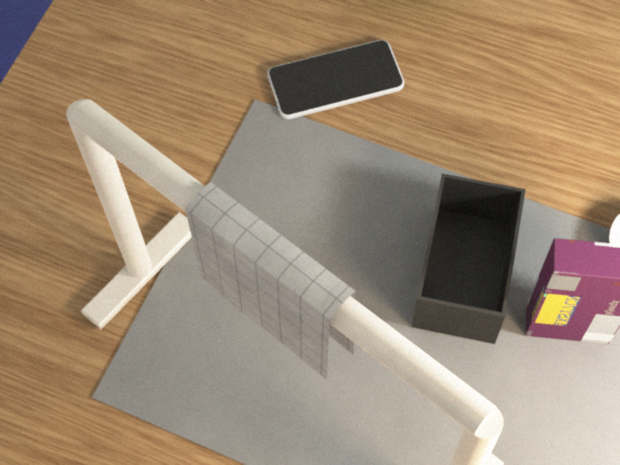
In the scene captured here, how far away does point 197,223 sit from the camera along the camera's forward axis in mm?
899

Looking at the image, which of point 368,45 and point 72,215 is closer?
point 72,215

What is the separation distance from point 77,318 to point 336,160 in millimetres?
353

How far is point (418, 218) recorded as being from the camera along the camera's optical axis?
4.171ft

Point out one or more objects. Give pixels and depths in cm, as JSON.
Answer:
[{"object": "bin", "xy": [469, 259], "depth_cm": 124.4}, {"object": "phone", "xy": [335, 79], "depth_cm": 134.9}]

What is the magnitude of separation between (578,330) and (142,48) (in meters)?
0.64

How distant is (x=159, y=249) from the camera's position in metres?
1.25

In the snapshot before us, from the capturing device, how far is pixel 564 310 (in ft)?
3.71

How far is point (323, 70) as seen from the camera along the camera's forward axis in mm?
1356

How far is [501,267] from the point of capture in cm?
123.9

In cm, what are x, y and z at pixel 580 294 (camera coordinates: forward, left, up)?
(109.2, -26.9, -6.2)

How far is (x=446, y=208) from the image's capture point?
1.27m

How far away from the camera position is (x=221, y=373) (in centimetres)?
119.2

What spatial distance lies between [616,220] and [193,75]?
539 millimetres

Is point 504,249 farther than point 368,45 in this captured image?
No

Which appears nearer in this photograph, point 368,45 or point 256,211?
point 256,211

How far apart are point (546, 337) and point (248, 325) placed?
32.7 cm

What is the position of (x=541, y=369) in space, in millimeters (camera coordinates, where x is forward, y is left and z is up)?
(1188, -250, -148)
